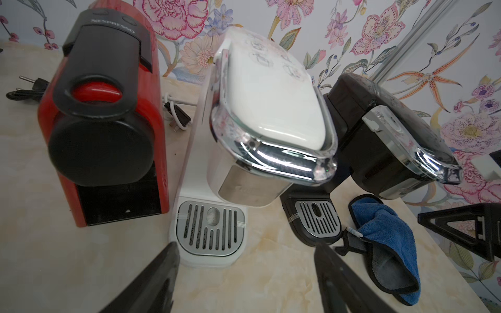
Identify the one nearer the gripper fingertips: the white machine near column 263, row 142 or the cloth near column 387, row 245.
The white machine.
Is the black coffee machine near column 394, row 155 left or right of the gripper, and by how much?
Right by 175 millimeters.
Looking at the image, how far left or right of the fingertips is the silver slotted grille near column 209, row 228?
Left by 57 millimeters.
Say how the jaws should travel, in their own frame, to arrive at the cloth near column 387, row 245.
Right by 257 millimeters, down by 201 millimeters and forward by 154 millimeters.
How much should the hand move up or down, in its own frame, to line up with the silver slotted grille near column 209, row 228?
Down by 123 millimeters.
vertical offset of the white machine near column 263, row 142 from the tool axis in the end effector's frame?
Up by 48 millimeters.
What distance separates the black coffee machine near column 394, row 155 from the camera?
210 millimeters.
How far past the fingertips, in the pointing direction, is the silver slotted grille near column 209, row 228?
121 millimeters.
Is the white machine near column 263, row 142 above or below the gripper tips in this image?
Above.
